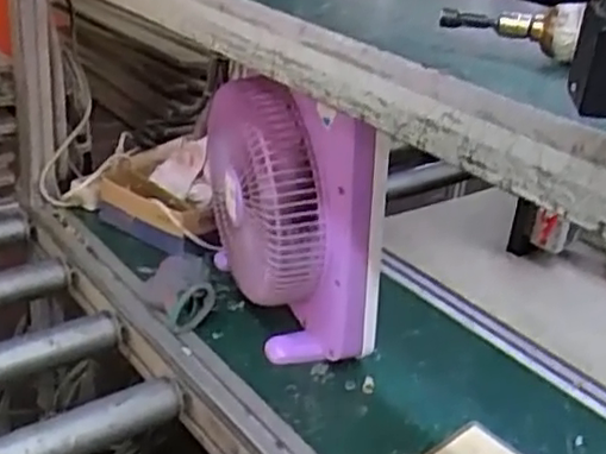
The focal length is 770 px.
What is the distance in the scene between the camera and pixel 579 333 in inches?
43.22

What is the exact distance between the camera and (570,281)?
3.755 feet

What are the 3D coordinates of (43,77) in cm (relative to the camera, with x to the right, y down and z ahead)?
(-37.4, -21.5, 111.2)

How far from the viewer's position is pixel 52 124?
45.40 inches

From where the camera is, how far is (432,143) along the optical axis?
54.6cm

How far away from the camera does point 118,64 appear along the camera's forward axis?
1.63 meters

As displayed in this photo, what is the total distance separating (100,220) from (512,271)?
0.62 metres

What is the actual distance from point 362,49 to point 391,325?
1.534 feet

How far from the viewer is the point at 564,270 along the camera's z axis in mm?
1156

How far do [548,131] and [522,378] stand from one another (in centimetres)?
51.9

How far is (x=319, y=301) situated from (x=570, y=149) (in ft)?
1.41

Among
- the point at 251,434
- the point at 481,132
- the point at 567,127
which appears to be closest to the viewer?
the point at 567,127

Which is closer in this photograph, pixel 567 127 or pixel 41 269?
pixel 567 127

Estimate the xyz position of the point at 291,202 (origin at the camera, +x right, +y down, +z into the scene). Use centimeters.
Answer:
(-1.2, -2.6, 81.1)

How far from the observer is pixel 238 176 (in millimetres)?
858

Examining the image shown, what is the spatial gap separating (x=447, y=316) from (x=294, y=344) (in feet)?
0.77

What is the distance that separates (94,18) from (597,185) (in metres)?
1.33

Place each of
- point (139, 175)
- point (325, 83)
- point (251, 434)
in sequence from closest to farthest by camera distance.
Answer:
1. point (325, 83)
2. point (251, 434)
3. point (139, 175)

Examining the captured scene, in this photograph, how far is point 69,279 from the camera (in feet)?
3.49

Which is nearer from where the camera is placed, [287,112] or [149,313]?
[287,112]

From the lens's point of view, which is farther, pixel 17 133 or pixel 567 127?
pixel 17 133

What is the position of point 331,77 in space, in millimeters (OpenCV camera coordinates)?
(23, -120, 624)

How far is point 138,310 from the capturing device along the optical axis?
3.184 feet
